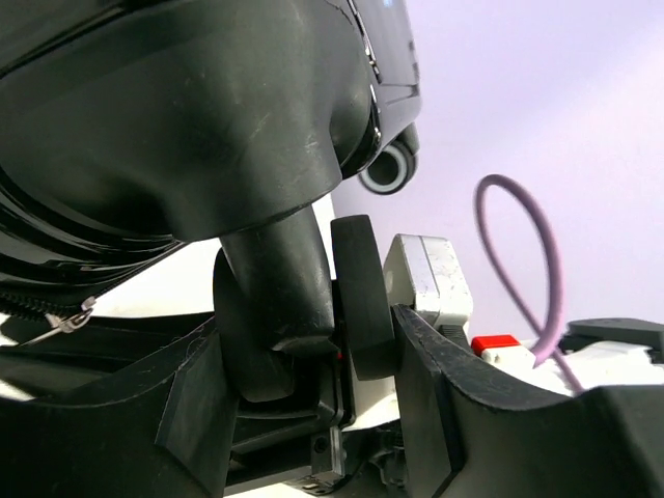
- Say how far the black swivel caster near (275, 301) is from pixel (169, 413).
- ~44 mm
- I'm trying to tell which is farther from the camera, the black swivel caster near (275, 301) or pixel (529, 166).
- Pixel (529, 166)
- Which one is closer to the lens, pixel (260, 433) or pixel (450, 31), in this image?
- Pixel (260, 433)
